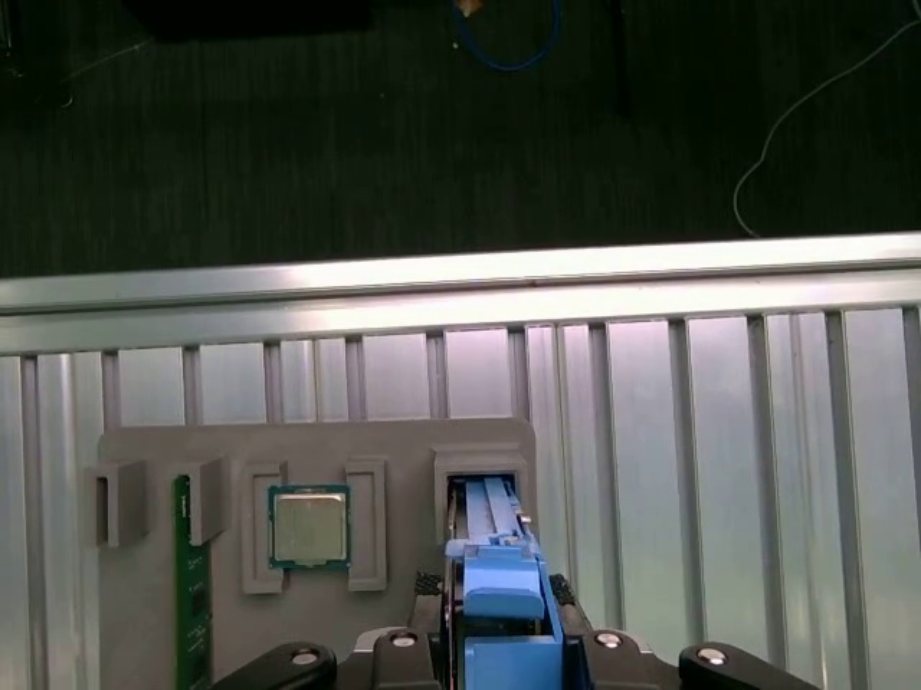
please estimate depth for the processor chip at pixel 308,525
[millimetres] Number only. 254
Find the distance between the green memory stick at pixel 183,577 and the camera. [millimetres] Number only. 243
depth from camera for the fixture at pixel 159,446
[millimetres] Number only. 264
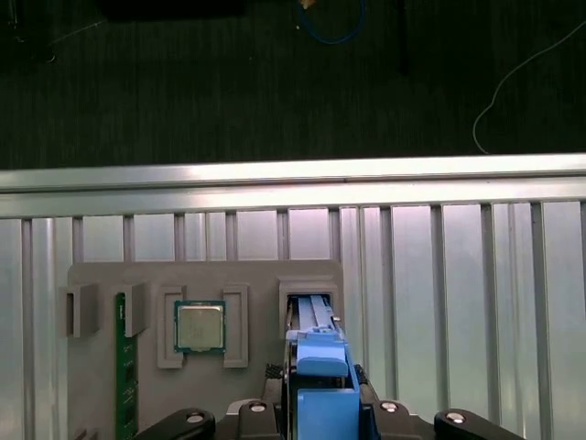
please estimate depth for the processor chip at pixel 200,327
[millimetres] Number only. 257
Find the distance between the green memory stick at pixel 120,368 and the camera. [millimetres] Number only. 247
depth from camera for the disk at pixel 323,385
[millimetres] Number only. 127
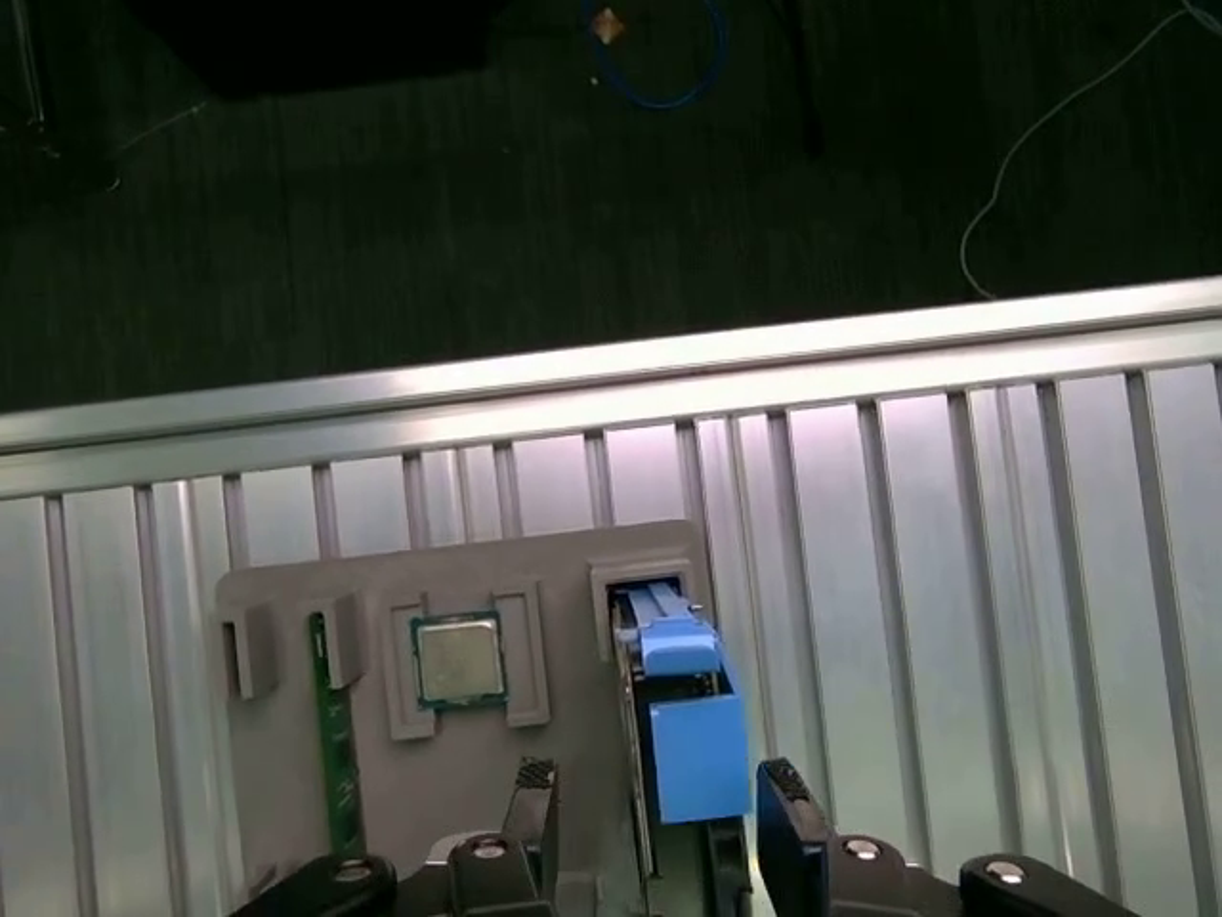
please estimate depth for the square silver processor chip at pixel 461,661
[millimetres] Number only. 303
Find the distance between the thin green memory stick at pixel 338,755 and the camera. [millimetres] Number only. 299
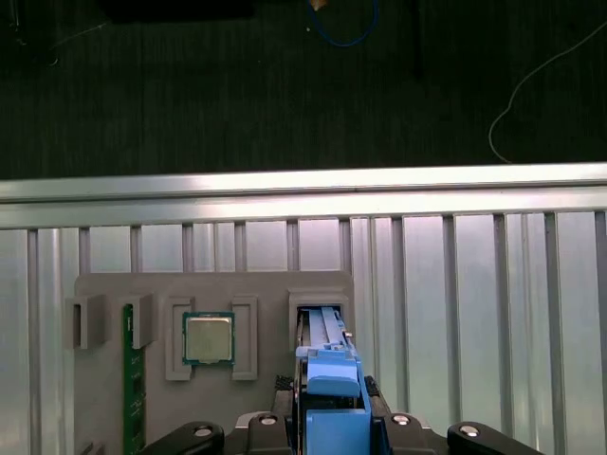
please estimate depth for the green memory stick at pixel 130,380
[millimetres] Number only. 254
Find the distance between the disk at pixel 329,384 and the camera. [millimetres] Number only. 129
